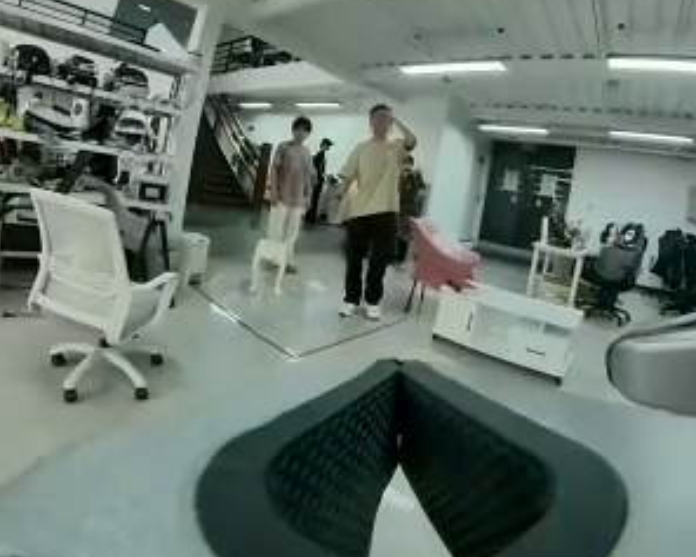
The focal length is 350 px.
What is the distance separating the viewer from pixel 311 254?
4.989m

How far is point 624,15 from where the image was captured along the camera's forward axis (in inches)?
73.16

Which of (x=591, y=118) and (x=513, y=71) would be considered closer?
(x=513, y=71)

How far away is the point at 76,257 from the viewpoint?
4.243 feet

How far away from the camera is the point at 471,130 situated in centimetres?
525.8

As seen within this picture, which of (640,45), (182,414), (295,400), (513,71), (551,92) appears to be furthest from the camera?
(551,92)

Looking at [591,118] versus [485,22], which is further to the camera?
[591,118]

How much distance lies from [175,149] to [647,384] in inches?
145.77

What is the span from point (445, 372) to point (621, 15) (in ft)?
10.522

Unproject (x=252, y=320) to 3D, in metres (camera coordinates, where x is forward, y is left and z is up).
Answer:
(2.620, 0.686, -0.316)

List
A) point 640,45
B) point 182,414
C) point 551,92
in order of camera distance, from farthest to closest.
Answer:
point 551,92 → point 640,45 → point 182,414

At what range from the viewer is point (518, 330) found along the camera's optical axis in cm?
230.5

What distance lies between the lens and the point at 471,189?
5.589 meters

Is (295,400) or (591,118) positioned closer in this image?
(295,400)

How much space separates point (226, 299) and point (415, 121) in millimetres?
4010

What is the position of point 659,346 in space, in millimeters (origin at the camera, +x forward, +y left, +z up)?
(101, -107, -31)

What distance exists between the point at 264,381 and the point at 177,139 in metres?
2.485

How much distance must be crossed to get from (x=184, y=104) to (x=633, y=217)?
6.556 m

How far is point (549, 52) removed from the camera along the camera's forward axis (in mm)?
2923

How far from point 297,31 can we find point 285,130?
8.084ft

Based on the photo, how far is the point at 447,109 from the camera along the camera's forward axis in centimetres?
481.6

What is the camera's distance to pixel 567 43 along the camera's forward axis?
102.49 inches

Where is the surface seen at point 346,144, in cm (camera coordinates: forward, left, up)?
(576.7, 5.3, 227.6)
